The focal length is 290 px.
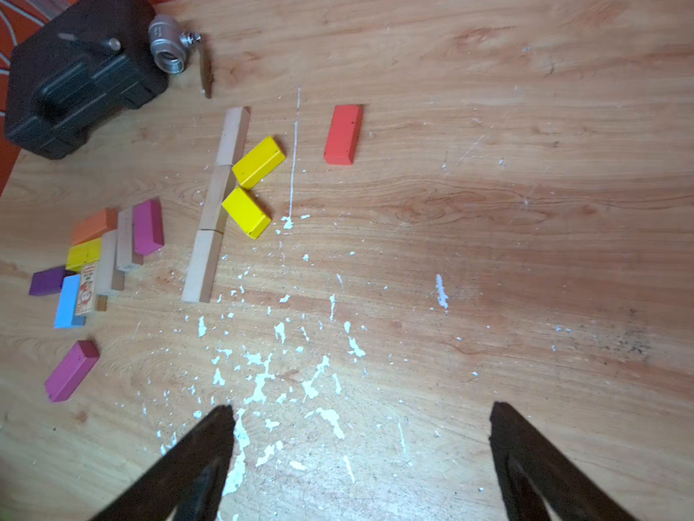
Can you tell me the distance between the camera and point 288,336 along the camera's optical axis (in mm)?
293

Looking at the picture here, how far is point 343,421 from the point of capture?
0.845 feet

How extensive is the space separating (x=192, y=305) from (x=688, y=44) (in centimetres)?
53.5

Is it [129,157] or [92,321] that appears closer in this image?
[92,321]

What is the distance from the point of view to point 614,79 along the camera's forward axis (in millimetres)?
248

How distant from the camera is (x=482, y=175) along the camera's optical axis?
26.7cm

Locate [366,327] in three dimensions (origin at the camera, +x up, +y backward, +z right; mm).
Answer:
(-57, -270, 18)

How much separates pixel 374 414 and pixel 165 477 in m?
0.207

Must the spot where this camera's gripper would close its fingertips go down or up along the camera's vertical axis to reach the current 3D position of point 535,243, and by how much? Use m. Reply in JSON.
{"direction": "up", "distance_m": 0.062}

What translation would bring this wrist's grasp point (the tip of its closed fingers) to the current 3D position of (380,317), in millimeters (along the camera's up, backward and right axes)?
(1, -172, 25)

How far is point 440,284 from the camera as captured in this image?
257 mm

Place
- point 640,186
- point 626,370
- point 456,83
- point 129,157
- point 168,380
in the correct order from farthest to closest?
1. point 129,157
2. point 168,380
3. point 456,83
4. point 640,186
5. point 626,370

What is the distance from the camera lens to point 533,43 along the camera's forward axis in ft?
0.923

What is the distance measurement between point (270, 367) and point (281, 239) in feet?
0.405

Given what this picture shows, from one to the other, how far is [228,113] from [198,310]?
0.760 ft

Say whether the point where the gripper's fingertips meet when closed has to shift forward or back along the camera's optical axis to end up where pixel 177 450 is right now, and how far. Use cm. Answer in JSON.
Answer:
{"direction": "back", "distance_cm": 1.9}

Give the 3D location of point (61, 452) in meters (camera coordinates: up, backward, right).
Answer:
(-0.201, -0.350, -0.320)

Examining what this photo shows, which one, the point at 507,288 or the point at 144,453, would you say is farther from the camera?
the point at 144,453

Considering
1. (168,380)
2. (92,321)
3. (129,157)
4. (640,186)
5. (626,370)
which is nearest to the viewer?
(626,370)

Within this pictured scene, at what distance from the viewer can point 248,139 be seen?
1.233 feet

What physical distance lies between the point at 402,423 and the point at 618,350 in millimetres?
171

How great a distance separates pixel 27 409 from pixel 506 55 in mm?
674

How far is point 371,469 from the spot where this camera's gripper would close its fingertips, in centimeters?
18.3

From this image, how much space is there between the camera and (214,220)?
34.5 cm

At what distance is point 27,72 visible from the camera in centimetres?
45.8

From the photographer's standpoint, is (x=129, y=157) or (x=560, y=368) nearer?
(x=560, y=368)

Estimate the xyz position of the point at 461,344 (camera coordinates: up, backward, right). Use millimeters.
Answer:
(-65, -241, 97)
